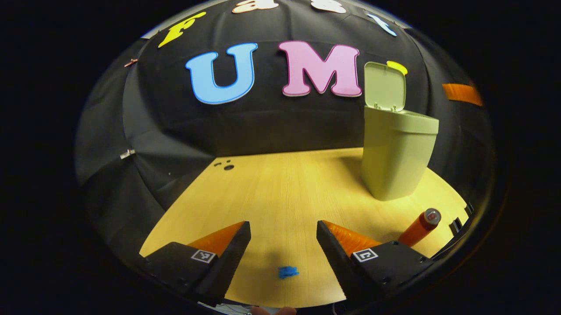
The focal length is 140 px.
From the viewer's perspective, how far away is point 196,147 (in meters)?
0.640

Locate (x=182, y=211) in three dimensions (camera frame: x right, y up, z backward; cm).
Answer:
(-33.2, -18.7, -35.6)

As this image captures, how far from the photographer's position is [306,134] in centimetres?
63.2

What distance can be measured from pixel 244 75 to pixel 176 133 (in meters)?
0.485

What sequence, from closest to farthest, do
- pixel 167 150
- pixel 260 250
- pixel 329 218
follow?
pixel 260 250 → pixel 329 218 → pixel 167 150

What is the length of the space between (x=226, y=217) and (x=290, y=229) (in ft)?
0.594

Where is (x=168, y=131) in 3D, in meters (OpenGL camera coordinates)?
(-0.613, 0.188, -0.563)

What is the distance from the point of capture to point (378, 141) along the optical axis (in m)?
0.331

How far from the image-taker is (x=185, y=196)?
42.8cm

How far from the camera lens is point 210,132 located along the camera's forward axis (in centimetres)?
60.3

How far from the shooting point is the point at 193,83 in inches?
17.09

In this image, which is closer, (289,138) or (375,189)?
(375,189)

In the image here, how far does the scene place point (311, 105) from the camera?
541 mm

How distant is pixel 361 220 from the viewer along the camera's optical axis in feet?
0.938

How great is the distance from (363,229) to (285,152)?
0.524 metres

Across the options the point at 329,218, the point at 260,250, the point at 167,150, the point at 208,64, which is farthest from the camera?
the point at 167,150

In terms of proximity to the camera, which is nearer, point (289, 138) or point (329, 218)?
point (329, 218)

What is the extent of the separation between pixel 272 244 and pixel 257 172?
0.340 meters

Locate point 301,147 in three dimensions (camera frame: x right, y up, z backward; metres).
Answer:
(0.099, 0.079, -0.674)

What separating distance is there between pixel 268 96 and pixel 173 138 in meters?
0.564

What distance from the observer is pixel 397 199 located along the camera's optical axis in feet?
1.024

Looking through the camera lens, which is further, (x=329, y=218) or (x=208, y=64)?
(x=208, y=64)

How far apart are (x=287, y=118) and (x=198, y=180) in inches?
19.32
